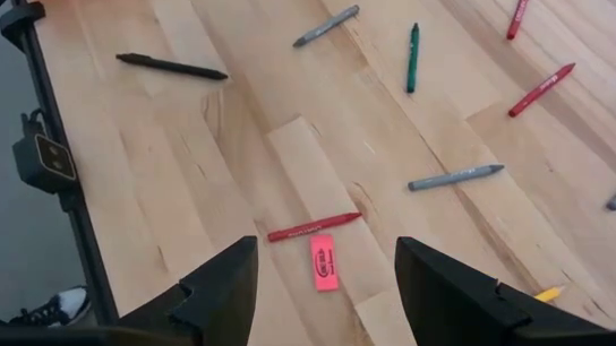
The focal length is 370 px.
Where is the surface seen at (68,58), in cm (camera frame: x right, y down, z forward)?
(-29.9, -14.4, 45.1)

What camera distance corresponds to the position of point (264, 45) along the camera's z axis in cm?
42.7

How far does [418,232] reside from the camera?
331 mm

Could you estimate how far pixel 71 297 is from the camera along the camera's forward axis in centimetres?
112.1

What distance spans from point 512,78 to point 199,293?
0.41 metres

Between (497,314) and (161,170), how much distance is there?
1.205ft

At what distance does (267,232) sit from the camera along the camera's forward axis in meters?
0.34

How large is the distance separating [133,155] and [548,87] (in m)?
0.43

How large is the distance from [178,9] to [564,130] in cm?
45.2

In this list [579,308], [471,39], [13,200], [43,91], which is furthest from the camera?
[13,200]

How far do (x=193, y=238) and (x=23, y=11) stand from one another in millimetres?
403

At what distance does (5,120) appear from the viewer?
4.758 ft

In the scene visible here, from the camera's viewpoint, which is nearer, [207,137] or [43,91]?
[207,137]

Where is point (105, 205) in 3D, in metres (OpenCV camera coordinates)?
(-0.209, 0.033, 0.369)

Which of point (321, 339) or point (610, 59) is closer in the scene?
point (321, 339)

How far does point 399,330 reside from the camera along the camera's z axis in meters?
0.30

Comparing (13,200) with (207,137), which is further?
(13,200)

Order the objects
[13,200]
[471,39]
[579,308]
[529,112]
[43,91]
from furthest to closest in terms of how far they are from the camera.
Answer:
[13,200] → [43,91] → [471,39] → [529,112] → [579,308]

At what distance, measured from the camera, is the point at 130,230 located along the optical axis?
0.36 meters

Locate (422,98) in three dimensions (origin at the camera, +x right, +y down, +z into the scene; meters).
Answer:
(0.117, -0.075, 0.382)

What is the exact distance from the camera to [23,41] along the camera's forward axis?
1.545 ft

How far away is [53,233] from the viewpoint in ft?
4.06

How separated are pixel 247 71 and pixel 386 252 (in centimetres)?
24.8
